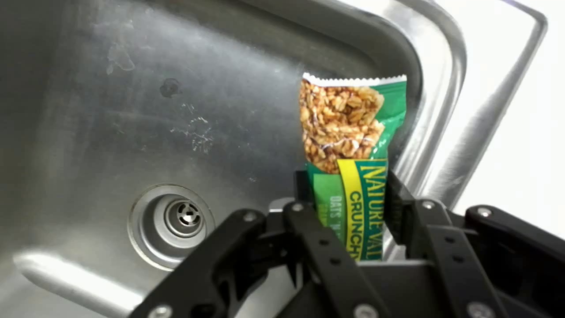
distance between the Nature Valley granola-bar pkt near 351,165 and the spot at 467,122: 12 cm
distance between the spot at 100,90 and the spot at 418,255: 39 cm
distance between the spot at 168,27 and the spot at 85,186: 22 cm
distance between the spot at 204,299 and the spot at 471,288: 6 cm
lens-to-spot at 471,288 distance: 8 cm
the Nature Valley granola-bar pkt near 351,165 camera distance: 15 cm
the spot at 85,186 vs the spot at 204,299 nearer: the spot at 204,299
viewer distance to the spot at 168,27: 36 cm
